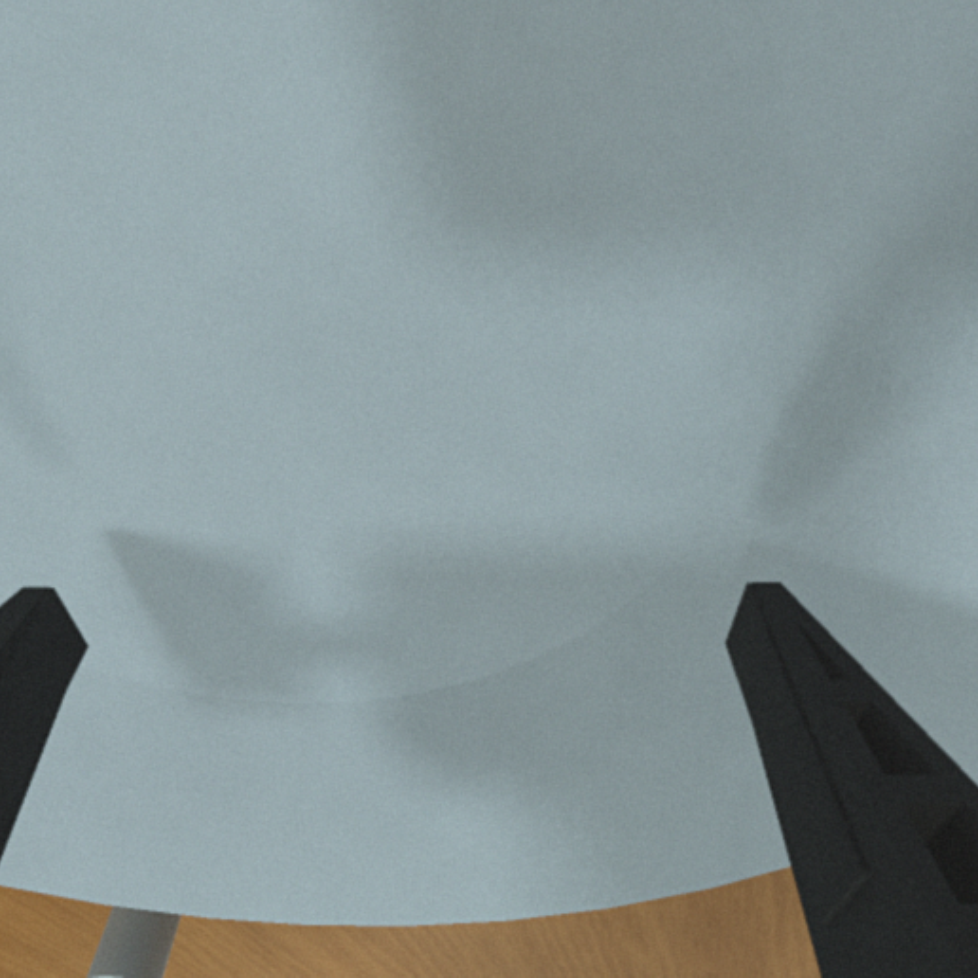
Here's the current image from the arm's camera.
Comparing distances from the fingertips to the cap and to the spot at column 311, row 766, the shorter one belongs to the spot at column 311, row 766.
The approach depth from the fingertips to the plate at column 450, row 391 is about 1.2 centimetres.
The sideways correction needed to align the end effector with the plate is 0.7 centimetres to the right.
